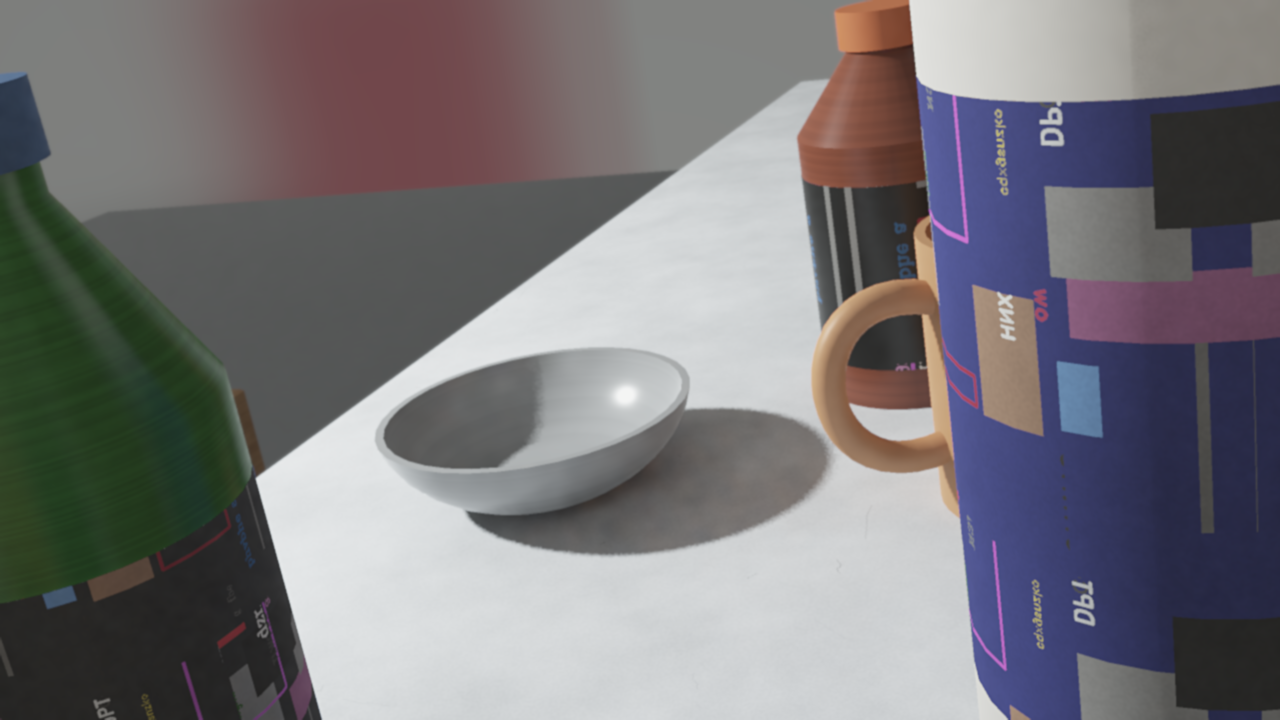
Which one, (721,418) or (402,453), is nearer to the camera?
(402,453)

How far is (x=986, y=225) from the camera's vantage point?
225 millimetres

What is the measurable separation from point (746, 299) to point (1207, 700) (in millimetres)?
436

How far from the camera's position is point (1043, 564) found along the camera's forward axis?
0.783 ft

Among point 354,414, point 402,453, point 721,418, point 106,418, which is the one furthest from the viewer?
point 354,414

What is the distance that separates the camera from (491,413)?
0.53 metres

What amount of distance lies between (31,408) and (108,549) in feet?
0.08

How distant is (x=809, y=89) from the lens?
44.98 inches

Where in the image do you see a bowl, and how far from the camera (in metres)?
(536, 428), 0.528 metres

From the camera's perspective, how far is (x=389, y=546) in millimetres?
469

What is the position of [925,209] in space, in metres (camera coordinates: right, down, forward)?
(0.095, -0.050, 0.481)

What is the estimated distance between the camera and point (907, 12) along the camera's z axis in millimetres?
479

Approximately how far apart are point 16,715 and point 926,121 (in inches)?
6.82

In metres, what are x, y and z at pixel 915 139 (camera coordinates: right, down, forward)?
(0.091, -0.073, 0.473)

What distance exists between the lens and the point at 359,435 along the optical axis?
571 mm

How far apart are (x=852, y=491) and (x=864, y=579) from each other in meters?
0.06

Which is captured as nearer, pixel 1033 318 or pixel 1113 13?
pixel 1113 13

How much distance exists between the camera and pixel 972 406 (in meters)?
0.24
